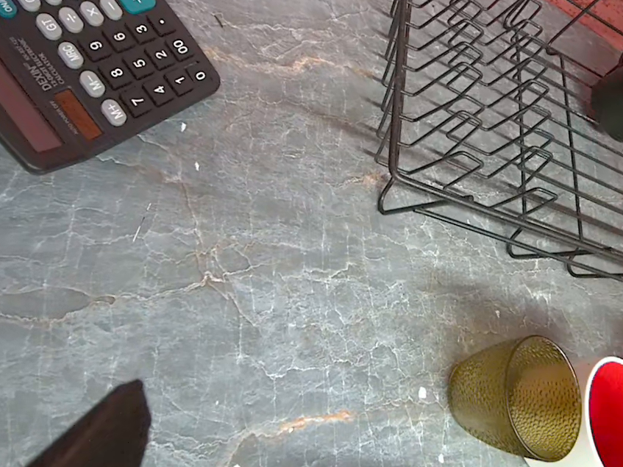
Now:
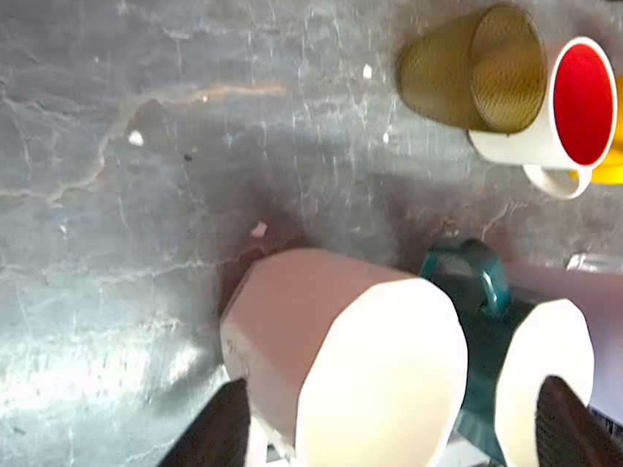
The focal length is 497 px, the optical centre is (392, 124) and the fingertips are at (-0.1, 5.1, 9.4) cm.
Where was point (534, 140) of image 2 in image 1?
[578, 465]
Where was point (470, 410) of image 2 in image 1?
out of view
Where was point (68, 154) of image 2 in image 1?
out of view
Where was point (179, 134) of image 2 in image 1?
[268, 465]
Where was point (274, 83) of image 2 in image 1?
[345, 411]
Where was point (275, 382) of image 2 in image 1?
out of view
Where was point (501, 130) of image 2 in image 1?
[541, 457]
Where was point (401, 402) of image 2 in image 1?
out of view
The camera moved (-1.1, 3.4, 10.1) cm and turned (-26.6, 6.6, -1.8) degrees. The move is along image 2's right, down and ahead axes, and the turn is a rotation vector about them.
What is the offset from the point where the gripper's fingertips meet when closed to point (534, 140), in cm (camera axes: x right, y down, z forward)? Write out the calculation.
In image 1: (578, 465)
Lens distortion: small, but non-square pixels can throw off triangulation
Depth ~ 33.1 cm
Right of the camera = (x - centre x) * depth / focal length = (534 - 392) * 33.1 / 497 = 9.5 cm
Down from the camera = (y - centre y) * depth / focal length = (140 - 124) * 33.1 / 497 = 1.1 cm
From the fingertips = (right, down, depth) - fingertips = (9.5, 1.1, 33.1) - (-0.1, 5.1, 9.4) = (9.6, -4.0, 23.7) cm
Would the fingertips close on that exact spot? no
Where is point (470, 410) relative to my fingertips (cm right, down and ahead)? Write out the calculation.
In image 1: out of view, so can't triangulate
Depth ~ 24.6 cm
Right of the camera ~ 3.9 cm
Down from the camera ~ 13.3 cm
From the fingertips = (right, down, depth) - fingertips = (3.9, 13.3, 24.6) - (-0.1, 5.1, 9.4) = (4.0, 8.2, 15.2) cm
Would the fingertips close on that exact spot? no
